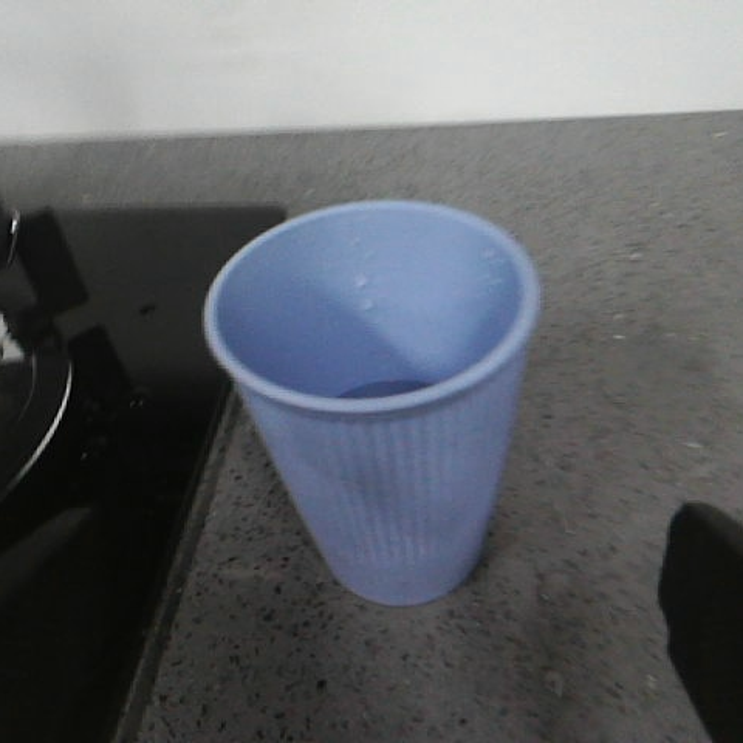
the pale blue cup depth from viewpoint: 241 millimeters
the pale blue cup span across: 76 millimeters
